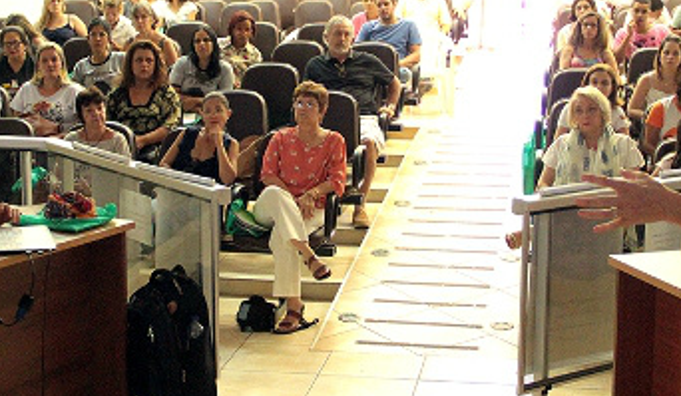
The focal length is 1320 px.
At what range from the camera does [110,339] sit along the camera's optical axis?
486cm

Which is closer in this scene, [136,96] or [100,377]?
[100,377]

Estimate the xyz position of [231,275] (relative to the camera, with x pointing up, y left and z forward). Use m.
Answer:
(-0.41, 0.57, 7.02)

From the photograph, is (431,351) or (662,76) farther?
(662,76)

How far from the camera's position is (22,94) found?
7.72 metres

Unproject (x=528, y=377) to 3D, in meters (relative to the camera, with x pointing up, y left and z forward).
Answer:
(-0.62, -0.65, 4.55)

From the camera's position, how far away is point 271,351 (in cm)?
614

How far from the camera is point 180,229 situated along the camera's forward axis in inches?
191

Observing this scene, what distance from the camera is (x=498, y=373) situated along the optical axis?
19.1 feet

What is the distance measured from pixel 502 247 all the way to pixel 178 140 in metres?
2.10

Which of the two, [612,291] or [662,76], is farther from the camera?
[662,76]

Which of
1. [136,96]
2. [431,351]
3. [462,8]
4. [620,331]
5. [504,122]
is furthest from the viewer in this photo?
[462,8]

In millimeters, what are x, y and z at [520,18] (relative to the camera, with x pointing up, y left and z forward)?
(2630, -2645, 19386)

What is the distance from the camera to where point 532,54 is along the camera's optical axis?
18414 mm

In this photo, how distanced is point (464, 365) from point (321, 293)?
1.29m

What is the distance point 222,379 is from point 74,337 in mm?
1092

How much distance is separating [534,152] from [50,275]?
155 inches

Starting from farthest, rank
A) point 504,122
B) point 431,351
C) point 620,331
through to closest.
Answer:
point 504,122 > point 431,351 > point 620,331

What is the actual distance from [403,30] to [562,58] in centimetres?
196

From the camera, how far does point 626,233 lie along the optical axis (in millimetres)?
4667

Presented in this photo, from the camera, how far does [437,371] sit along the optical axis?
587cm

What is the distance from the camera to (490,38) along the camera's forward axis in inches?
754

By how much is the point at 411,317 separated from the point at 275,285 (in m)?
0.70
